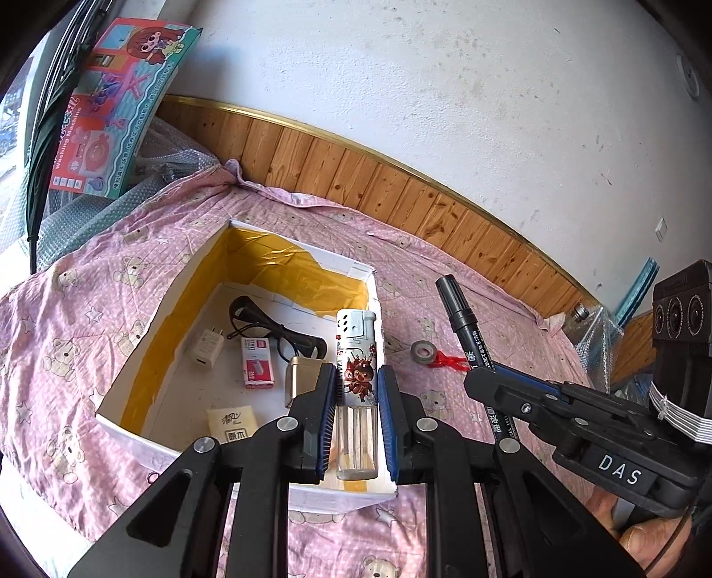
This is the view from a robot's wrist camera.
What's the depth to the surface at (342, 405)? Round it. 12 cm
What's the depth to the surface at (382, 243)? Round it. 75 cm
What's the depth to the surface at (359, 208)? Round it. 73 cm
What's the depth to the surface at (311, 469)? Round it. 7 cm
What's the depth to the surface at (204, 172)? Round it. 52 cm
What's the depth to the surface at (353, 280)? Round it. 41 cm
